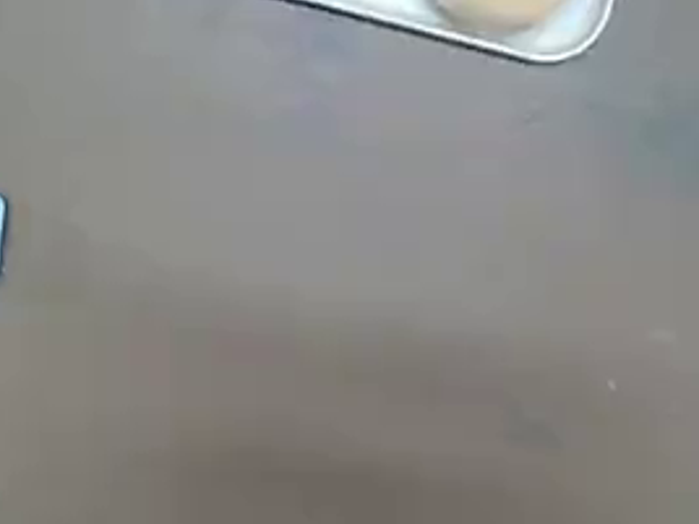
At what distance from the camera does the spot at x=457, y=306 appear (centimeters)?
57.0 cm.

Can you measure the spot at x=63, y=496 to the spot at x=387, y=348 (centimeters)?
20.9 cm.

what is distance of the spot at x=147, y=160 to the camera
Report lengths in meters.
0.564 m.

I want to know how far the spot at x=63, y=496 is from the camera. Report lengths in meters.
0.587 m.

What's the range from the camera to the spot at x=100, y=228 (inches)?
22.4 in.

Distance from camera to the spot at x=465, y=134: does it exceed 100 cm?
Nope.

